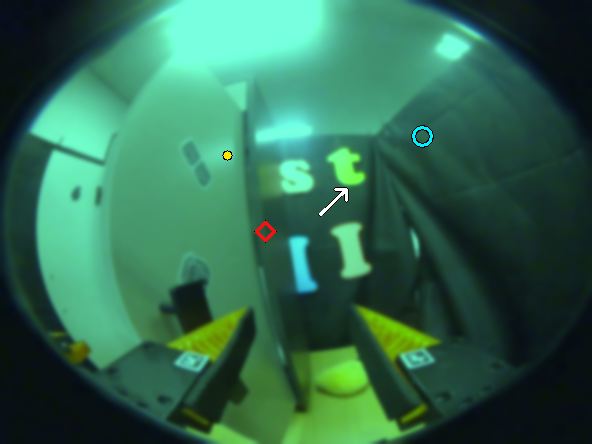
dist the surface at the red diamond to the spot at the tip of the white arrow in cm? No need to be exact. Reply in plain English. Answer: I get 82 centimeters.
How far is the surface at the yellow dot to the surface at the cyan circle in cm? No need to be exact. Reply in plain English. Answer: It's about 86 centimeters.
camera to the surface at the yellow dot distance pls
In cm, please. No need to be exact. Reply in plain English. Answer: Around 26 centimeters.
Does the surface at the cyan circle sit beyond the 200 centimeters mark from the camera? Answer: no
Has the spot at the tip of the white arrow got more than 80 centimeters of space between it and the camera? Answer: yes
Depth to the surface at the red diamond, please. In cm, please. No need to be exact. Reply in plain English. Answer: Its depth is about 31 centimeters.
